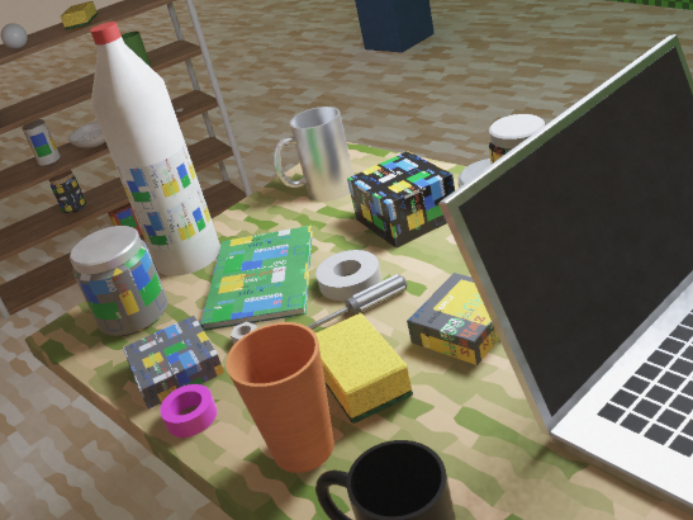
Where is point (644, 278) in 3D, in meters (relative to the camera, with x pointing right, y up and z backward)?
(0.261, -0.016, -0.691)

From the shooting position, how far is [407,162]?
0.95 meters

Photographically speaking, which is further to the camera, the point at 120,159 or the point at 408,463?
the point at 120,159

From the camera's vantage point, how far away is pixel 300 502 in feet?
2.04

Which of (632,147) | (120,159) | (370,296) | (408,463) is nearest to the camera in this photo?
(408,463)

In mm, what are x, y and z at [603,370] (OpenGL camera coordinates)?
(214, -92, -657)

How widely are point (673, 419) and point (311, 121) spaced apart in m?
0.61

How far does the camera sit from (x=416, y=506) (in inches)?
22.26

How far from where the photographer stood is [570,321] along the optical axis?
0.64 meters

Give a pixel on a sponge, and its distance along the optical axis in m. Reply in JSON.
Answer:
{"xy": [361, 368], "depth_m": 0.686}

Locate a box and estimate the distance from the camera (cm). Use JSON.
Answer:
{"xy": [172, 360], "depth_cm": 76.8}

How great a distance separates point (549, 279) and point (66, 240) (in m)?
2.20

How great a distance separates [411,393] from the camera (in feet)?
2.28

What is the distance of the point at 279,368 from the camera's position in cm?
66.1

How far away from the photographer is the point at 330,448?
2.149 ft

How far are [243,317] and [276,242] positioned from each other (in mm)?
148

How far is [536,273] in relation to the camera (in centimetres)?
61.3

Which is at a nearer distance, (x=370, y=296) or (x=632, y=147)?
(x=632, y=147)

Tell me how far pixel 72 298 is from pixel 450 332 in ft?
5.67

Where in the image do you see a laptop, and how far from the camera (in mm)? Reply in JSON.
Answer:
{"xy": [648, 303], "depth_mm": 693}
